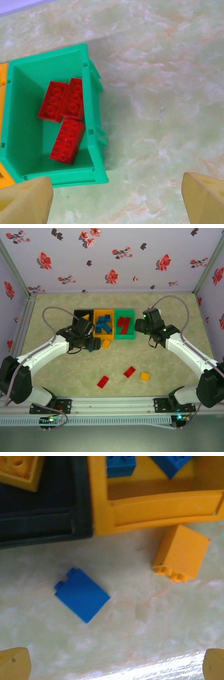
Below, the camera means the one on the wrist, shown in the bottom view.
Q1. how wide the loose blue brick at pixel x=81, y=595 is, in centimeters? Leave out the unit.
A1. 4.0

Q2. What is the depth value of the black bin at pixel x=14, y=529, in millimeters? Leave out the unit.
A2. 148

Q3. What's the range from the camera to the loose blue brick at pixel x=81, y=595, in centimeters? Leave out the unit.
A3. 17.9

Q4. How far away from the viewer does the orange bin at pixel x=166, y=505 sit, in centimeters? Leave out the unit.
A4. 16.1

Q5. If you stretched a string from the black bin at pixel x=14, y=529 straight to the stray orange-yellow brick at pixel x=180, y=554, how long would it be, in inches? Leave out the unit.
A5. 5.2

